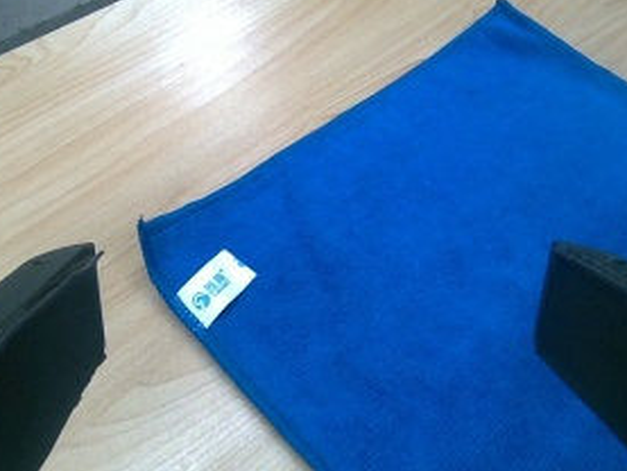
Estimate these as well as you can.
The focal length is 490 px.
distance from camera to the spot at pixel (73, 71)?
About 29.5 cm.
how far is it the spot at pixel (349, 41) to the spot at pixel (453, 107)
Around 8.5 cm.
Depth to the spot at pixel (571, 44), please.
35.1 cm from the camera.
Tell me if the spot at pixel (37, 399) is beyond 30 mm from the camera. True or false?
True.
